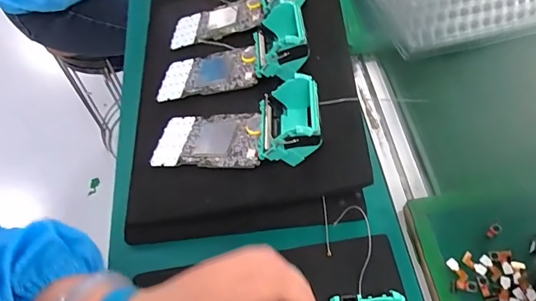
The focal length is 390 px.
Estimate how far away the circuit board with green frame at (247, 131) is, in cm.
39.6
